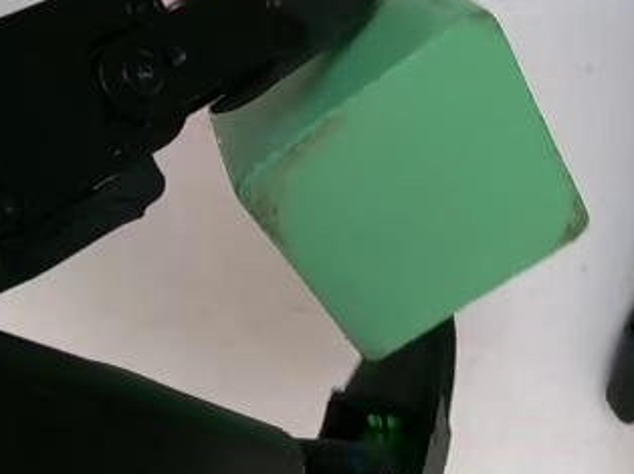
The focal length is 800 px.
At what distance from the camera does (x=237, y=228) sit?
0.967 ft

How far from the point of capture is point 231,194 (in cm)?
28.8

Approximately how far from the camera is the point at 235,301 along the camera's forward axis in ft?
1.02

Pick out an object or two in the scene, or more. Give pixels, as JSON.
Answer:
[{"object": "green block", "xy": [412, 190]}]

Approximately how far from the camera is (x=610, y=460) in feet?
1.33

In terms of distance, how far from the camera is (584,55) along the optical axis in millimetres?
291

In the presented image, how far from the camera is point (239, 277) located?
0.30 metres

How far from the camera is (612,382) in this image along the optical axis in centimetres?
37.1

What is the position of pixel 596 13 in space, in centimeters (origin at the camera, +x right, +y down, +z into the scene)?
(9.6, -7.7, 28.5)

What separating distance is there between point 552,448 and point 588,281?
0.10 m

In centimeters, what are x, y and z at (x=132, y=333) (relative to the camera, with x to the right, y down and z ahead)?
(-7.3, 3.8, 30.7)

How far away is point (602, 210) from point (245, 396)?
0.535 ft

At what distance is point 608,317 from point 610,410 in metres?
0.06

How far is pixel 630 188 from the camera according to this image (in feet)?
1.06
